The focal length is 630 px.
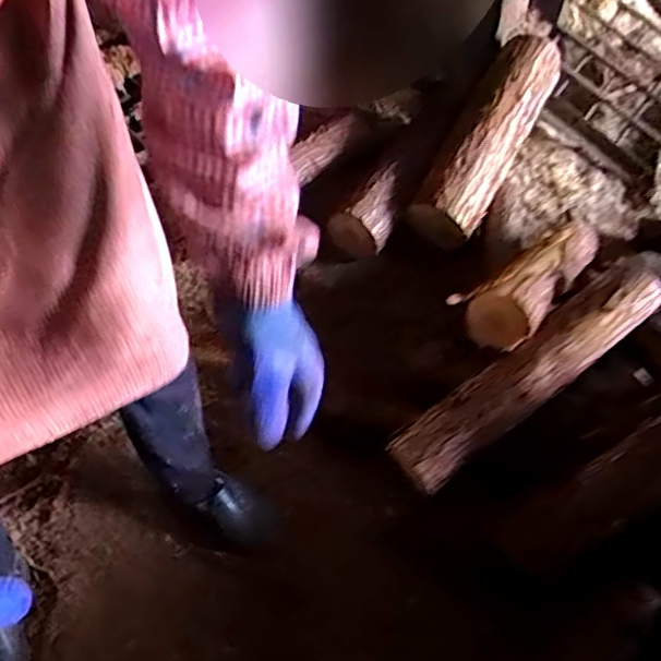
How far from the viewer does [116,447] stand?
1.103 metres

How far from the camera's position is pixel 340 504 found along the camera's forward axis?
1.075 m

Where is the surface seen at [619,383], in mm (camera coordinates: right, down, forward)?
(478, 88, 1037)

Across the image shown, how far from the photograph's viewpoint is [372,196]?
136.5 centimetres

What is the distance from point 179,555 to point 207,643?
13.9cm

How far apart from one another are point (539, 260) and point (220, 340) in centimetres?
63.2

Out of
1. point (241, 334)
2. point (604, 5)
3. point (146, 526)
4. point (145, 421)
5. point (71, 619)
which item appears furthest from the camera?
point (604, 5)

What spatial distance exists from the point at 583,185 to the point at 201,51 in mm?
1452

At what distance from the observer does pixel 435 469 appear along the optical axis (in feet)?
3.069

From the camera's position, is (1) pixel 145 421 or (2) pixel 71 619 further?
(2) pixel 71 619

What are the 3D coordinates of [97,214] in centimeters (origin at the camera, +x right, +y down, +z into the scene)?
(-19.9, -9.9, 53.5)

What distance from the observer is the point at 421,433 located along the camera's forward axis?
3.168 feet

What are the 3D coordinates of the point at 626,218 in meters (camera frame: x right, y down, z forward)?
(0.733, -0.277, 1.550)

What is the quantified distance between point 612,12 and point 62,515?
2.235 metres

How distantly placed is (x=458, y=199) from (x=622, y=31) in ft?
3.784

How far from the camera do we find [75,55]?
0.473 m

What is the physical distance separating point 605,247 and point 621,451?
0.708 meters

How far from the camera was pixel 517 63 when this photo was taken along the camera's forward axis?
1505 millimetres

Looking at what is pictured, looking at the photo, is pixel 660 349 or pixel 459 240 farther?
pixel 459 240

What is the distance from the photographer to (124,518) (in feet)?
3.398

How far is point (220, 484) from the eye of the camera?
3.302 feet

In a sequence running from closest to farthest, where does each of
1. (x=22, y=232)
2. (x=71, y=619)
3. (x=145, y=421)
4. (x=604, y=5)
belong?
(x=22, y=232), (x=145, y=421), (x=71, y=619), (x=604, y=5)

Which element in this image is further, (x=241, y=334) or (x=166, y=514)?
(x=166, y=514)
